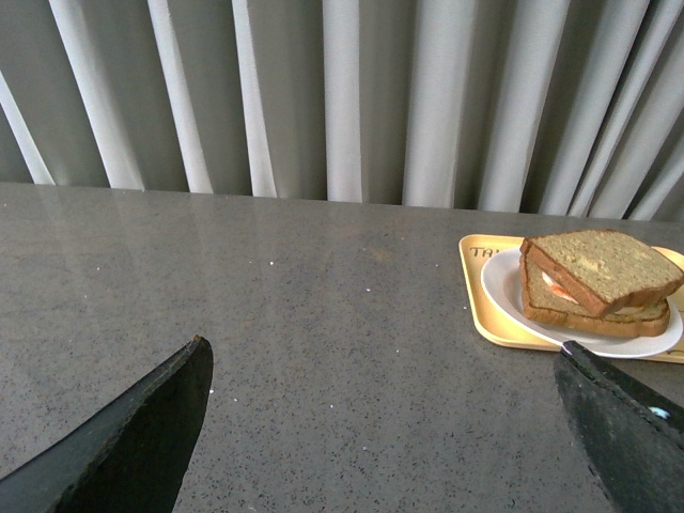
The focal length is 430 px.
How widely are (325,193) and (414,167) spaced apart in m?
0.170

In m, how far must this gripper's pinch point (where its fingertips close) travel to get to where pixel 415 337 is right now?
0.359

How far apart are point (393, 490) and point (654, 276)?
330 mm

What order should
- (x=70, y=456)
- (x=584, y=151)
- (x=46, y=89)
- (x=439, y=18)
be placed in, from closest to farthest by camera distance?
(x=70, y=456) → (x=439, y=18) → (x=584, y=151) → (x=46, y=89)

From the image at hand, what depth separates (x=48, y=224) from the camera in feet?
2.190

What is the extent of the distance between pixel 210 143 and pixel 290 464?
53.8 centimetres

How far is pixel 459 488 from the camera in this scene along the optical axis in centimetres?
30.8

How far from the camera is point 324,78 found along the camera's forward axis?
2.148 feet

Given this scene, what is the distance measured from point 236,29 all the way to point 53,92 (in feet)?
1.174

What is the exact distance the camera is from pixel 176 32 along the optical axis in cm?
58.5

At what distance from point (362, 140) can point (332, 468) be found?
482mm

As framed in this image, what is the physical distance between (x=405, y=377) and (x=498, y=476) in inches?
4.53

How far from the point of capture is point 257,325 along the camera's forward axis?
0.465 metres

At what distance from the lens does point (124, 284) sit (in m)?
0.531

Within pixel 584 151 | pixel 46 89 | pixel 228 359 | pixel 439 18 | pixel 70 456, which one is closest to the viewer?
pixel 70 456

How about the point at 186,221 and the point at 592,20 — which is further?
the point at 186,221

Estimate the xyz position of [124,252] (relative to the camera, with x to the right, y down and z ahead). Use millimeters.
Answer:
(-306, -12, 596)

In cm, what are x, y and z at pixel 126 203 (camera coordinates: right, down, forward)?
(-37.3, -9.9, 73.2)

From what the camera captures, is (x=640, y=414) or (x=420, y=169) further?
(x=420, y=169)

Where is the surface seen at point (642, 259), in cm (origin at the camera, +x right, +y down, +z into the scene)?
(31.5, -0.2, 44.2)

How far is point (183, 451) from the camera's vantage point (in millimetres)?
86

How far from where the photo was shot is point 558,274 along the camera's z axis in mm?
426

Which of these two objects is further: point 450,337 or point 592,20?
point 592,20

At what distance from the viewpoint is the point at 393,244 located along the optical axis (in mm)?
615

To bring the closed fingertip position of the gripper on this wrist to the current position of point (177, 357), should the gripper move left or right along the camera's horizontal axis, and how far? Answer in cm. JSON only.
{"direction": "left", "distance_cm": 4.3}

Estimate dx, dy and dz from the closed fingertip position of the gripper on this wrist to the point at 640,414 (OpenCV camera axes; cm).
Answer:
(4.3, 0.5, -2.8)

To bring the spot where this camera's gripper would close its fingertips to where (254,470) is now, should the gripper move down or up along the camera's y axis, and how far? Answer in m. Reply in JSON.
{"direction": "down", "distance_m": 0.138}
